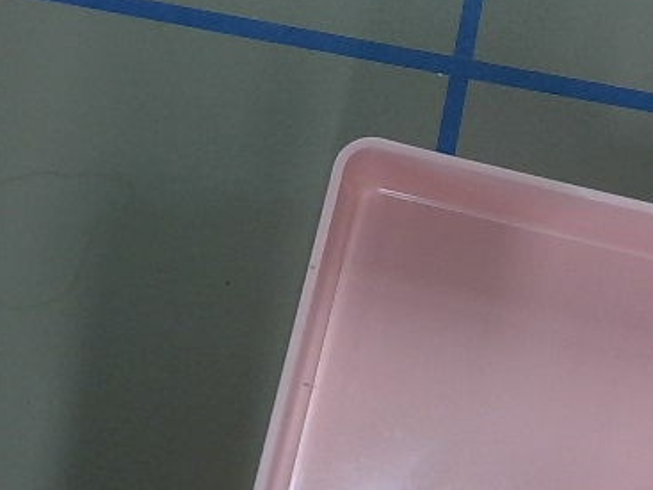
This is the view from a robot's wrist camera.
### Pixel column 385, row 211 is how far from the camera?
16.5 in

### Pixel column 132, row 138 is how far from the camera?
16.8 in

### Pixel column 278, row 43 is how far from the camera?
16.8 in

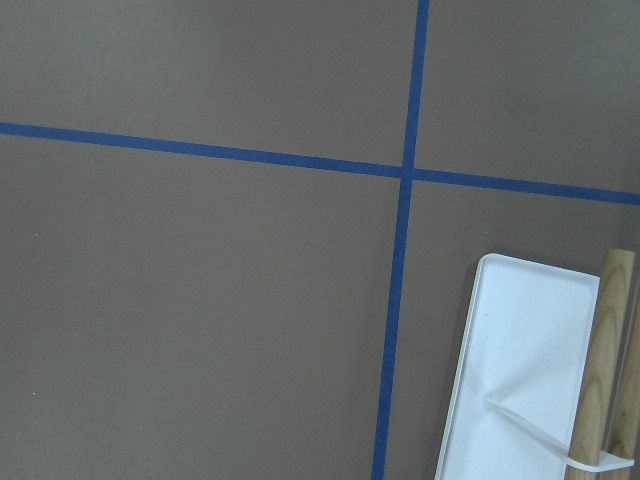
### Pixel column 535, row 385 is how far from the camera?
15.0 in

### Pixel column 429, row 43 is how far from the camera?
16.1 in

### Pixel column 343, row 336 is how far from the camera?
15.2 in

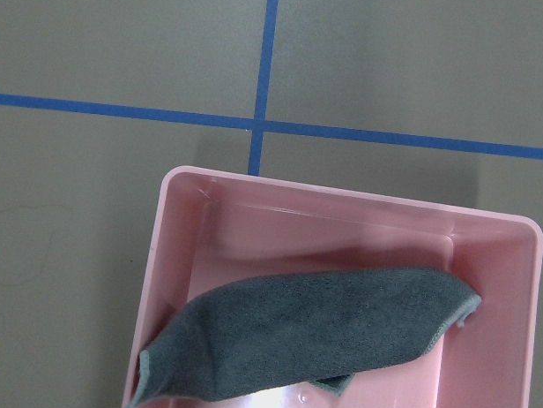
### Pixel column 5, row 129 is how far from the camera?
14.5 in

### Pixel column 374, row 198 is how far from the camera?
10.3 in

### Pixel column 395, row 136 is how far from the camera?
14.5 in

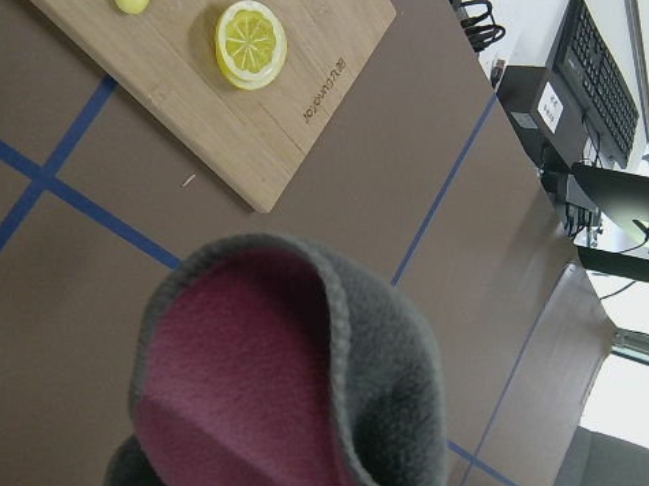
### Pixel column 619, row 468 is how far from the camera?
78.2 in

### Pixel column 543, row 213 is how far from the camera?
38.1 in

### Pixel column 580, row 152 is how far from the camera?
43.5 in

